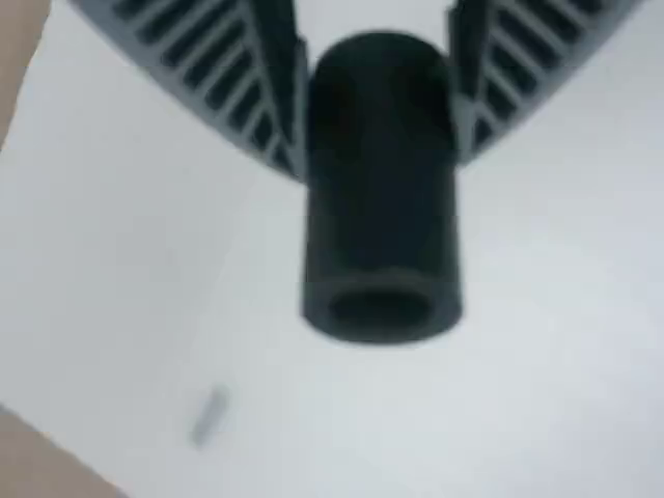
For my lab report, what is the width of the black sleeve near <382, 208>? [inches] Just about 1.4 inches.
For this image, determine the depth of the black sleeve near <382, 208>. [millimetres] The depth is 101 millimetres.
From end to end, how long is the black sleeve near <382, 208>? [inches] I'd say 3.0 inches.
